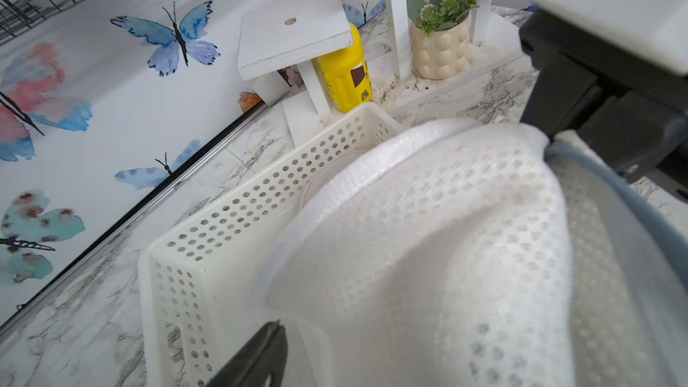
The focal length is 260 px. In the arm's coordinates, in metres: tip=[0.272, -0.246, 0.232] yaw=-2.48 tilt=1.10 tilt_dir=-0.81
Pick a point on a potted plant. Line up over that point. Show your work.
Potted plant: pixel (440, 46)
Where the gripper would land: (414, 369)
Error right in the picture ~ 0.080 m
Error up in the picture ~ 0.395 m
Picture right, in the arm's axes = (cos(yaw), sin(yaw)) = (cos(-2.48), sin(-2.48)) = (-0.789, -0.614)
Picture up, in the arm's axes = (-sin(yaw), cos(yaw)) = (0.614, -0.789)
Move = error right * picture right + error up * picture up = 0.080 * (-0.789, -0.614) + 0.395 * (0.614, -0.789) = (0.179, -0.361) m
Goal = tip + move = (0.272, -0.246) + (0.179, -0.361) = (0.451, -0.607) m
Length of the move = sqrt(0.179**2 + (-0.361)**2) = 0.403 m
Lined up before moving (within 0.02 m)? 0.403 >= 0.02, so no
